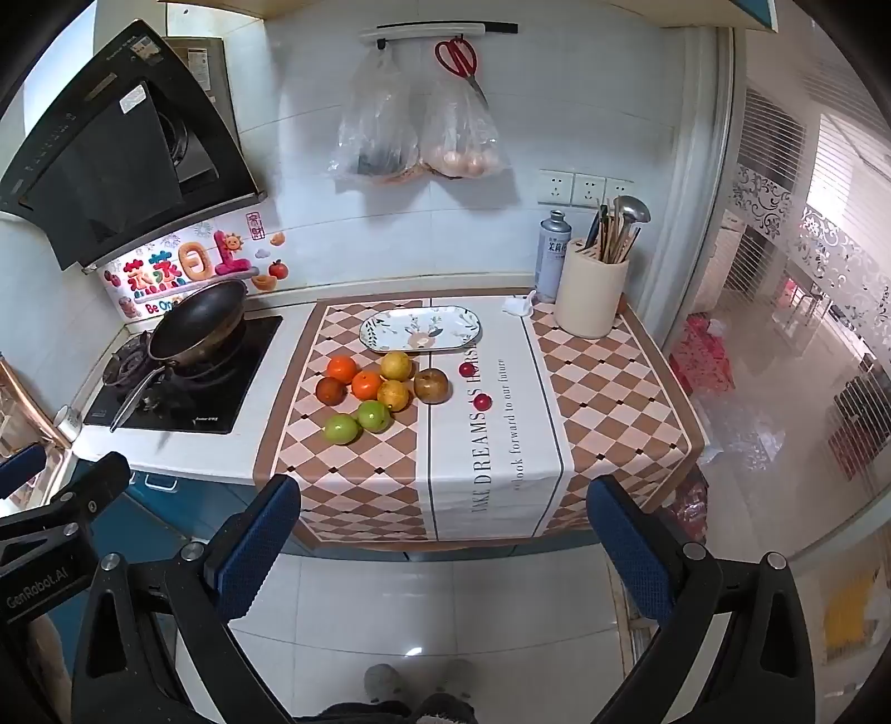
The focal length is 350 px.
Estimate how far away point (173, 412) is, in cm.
65.3
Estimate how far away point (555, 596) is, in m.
1.009
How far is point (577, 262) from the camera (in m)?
0.665
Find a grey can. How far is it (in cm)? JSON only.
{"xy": [555, 232], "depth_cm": 73.1}
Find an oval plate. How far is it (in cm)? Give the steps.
Position in the image: (419, 328)
Opposite edges: (359, 332), (480, 326)
Size in the image = √((480 − 359)² + (332 − 326)²) = 121 px
True size ≈ 28.2 cm
Depth = focal length × true size ÷ size in the image = 350 × 28.2 ÷ 121 = 81.6 cm
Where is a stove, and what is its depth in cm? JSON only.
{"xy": [202, 398], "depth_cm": 68.2}
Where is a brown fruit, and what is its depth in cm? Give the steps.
Position in the image: (431, 383)
Opposite edges: (429, 368), (433, 403)
Size in the image = √((433 − 429)² + (403 − 368)²) = 35 px
True size ≈ 6.5 cm
Depth = focal length × true size ÷ size in the image = 350 × 6.5 ÷ 35 = 65.0 cm
